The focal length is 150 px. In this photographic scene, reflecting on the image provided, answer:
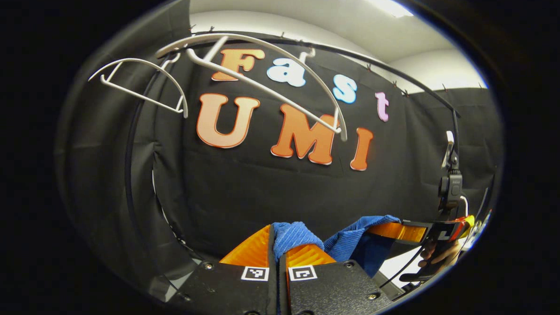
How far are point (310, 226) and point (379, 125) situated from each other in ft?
2.731

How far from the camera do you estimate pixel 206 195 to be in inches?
29.08

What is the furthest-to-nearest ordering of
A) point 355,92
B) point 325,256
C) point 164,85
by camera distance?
1. point 355,92
2. point 164,85
3. point 325,256

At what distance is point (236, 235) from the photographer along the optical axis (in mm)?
775

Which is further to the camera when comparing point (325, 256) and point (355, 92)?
point (355, 92)

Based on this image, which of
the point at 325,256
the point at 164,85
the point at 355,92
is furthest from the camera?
the point at 355,92

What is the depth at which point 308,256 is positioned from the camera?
8.8 centimetres

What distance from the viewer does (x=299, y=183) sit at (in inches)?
30.67

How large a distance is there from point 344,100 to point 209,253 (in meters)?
1.468

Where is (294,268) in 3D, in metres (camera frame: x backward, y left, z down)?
(-0.070, -0.010, 0.079)

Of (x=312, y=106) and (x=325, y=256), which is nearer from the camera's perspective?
(x=325, y=256)

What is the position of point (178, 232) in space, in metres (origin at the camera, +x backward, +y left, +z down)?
(-0.719, 0.675, 0.570)

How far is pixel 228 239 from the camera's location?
0.774 metres

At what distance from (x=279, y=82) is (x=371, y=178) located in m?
0.842

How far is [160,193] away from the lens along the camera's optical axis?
635 millimetres

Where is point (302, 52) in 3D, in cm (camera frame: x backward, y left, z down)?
(-77.1, -15.5, -80.6)

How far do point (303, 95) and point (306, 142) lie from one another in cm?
29.8

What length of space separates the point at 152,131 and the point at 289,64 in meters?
0.897

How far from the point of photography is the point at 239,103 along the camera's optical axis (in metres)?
0.711

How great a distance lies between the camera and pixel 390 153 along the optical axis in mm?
793

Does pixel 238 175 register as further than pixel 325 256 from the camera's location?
Yes

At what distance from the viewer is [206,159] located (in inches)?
28.49

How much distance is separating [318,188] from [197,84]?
3.113ft
